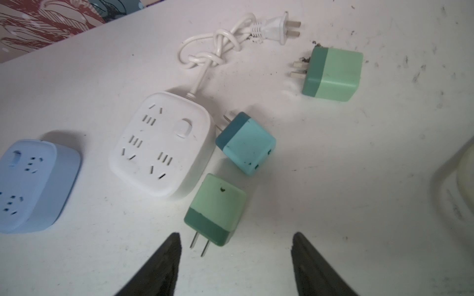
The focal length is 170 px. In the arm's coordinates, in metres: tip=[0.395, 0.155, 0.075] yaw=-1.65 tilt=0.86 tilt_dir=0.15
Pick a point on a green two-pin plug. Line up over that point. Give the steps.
Green two-pin plug: pixel (216, 210)
Where the gripper would land: (251, 230)
Error right in the image ≈ -0.024 m
Error up in the image ≈ 0.016 m
Image right, in the arm's axes = (cos(yaw), sin(yaw)) = (cos(-1.65), sin(-1.65)) = (-0.079, -0.997)
Image up, in the arm's axes = (-sin(yaw), cos(yaw)) = (0.997, -0.079)
Move = error right × image right + error up × image up = -0.024 × (-0.079, -0.997) + 0.016 × (0.997, -0.079) = (0.018, 0.023) m
Target = tip + move = (0.395, 0.155) + (0.018, 0.023) = (0.413, 0.178) m
Length of the move = √(0.018² + 0.023²) = 0.029 m
Lined up already (within 0.02 m)? 0.029 ≥ 0.02, so no
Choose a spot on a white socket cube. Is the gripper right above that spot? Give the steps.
White socket cube: pixel (162, 146)
Where the gripper would land: (251, 230)
Error right in the image ≈ -0.082 m
Error up in the image ≈ 0.072 m
Image right, in the arm's axes = (cos(yaw), sin(yaw)) = (cos(-1.65), sin(-1.65)) = (-0.079, -0.997)
Image up, in the arm's axes = (-sin(yaw), cos(yaw)) = (0.997, -0.079)
Move = error right × image right + error up × image up = -0.082 × (-0.079, -0.997) + 0.072 × (0.997, -0.079) = (0.078, 0.076) m
Target = tip + move = (0.395, 0.155) + (0.078, 0.076) = (0.473, 0.231) m
Length of the move = √(0.078² + 0.076²) = 0.109 m
Lined up (within 0.02 m)? 0.109 ≥ 0.02, so no
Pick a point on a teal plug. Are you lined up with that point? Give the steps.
Teal plug: pixel (246, 143)
Where the gripper would land: (251, 230)
Error right in the image ≈ 0.002 m
Error up in the image ≈ 0.068 m
Image right, in the arm's axes = (cos(yaw), sin(yaw)) = (cos(-1.65), sin(-1.65)) = (-0.079, -0.997)
Image up, in the arm's axes = (-sin(yaw), cos(yaw)) = (0.997, -0.079)
Move = error right × image right + error up × image up = 0.002 × (-0.079, -0.997) + 0.068 × (0.997, -0.079) = (0.068, -0.007) m
Target = tip + move = (0.395, 0.155) + (0.068, -0.007) = (0.463, 0.148) m
Length of the move = √(0.068² + (-0.007)²) = 0.068 m
Lined up (within 0.02 m)? 0.068 ≥ 0.02, so no
